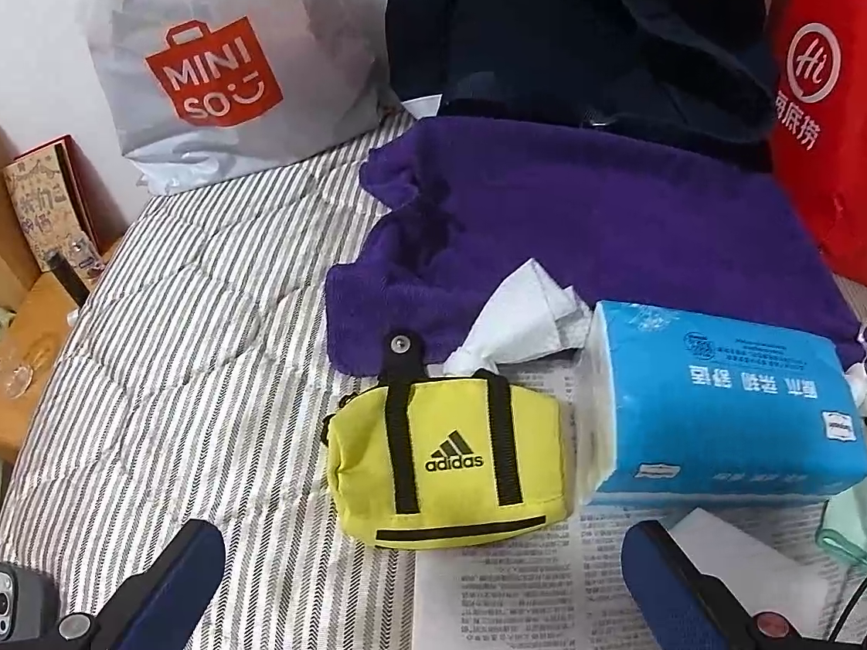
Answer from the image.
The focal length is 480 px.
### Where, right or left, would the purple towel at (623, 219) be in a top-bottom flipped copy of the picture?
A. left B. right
B

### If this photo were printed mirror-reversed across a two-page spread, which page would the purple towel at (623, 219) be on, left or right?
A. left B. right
A

